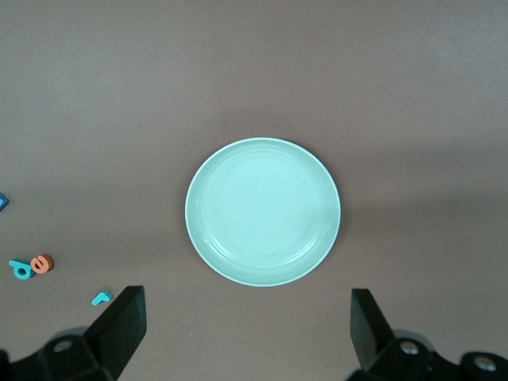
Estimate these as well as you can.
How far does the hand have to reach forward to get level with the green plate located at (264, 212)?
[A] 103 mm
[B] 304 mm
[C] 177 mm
[B] 304 mm
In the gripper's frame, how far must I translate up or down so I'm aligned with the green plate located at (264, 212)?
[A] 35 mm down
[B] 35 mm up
[A] 35 mm down
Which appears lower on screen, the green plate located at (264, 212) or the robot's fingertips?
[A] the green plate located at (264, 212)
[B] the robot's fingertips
[B] the robot's fingertips
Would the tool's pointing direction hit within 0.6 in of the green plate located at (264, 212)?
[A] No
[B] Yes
[A] No
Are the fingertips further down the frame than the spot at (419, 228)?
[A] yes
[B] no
[A] yes
